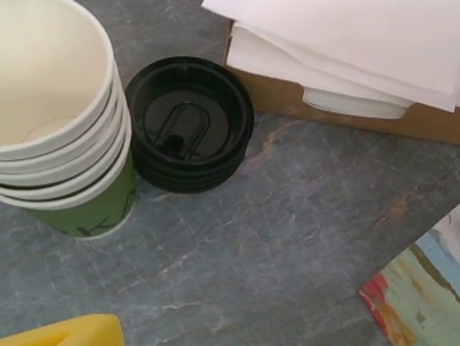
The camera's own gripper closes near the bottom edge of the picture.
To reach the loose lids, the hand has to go left.
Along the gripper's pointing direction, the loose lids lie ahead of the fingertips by 10.8 in.
